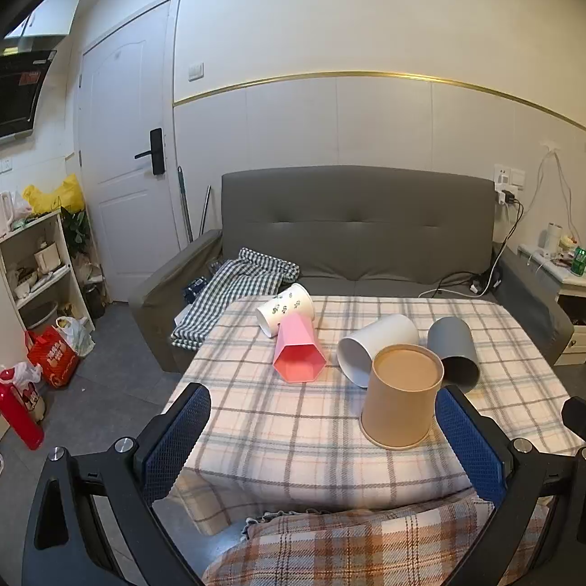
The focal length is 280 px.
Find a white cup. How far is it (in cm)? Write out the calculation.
Position in the image: (353, 358)
Endpoints: (343, 372), (408, 317)
Span in pixels = √((408 − 343)² + (372 − 317)²) = 85 px
Actual span ≈ 11.7 cm
Distance = focal length × actual span / span in pixels = 280 × 11.7 / 85 = 38.5 cm
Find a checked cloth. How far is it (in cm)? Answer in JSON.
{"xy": [278, 445], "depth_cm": 27.9}
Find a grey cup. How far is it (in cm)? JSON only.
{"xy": [449, 335], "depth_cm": 34.1}
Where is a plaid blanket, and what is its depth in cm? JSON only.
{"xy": [255, 274], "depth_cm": 101.1}
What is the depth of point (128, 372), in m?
1.073
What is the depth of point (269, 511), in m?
0.266
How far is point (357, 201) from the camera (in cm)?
102.0
